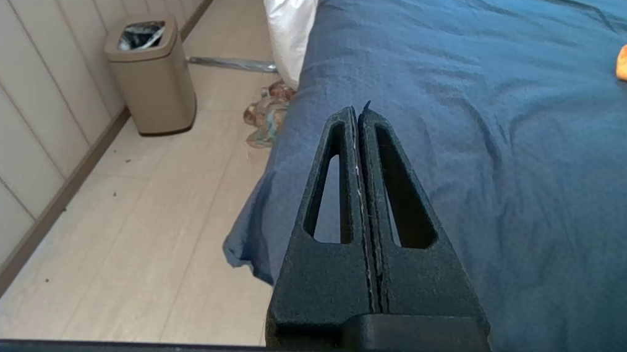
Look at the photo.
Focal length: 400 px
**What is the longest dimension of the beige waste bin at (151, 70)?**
306 mm

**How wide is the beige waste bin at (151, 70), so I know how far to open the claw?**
162 mm

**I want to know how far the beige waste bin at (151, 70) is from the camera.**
928 mm

